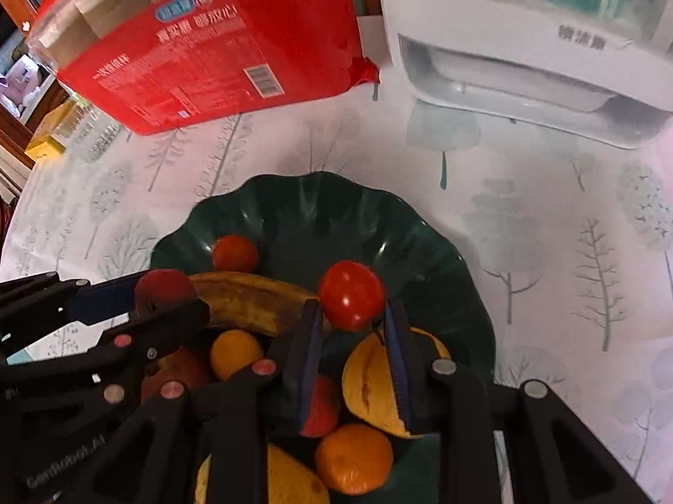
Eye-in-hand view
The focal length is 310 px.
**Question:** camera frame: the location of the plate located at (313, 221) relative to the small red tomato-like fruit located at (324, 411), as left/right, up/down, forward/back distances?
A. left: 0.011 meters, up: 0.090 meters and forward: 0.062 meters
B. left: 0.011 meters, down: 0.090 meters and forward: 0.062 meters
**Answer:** A.

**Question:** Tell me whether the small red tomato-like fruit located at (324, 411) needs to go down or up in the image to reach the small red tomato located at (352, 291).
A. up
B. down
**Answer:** A.

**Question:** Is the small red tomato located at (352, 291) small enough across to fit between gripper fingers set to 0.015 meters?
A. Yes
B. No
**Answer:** B.

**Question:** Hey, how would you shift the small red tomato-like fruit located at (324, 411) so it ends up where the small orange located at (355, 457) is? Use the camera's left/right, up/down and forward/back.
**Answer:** right: 0.014 meters, down: 0.019 meters and back: 0.013 meters

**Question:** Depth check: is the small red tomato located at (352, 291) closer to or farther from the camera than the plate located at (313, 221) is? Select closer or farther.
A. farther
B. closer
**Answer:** B.

